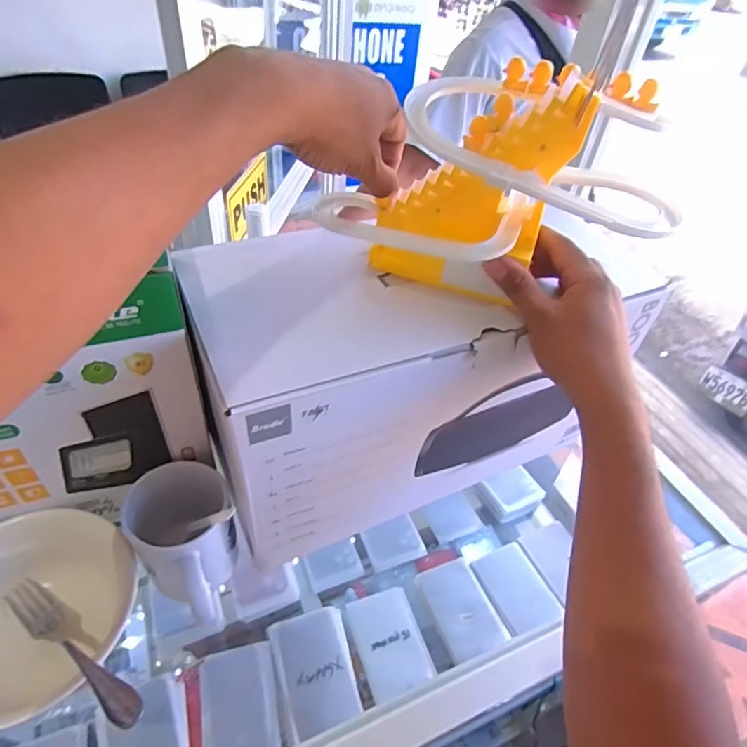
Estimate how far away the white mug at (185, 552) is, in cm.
42.5
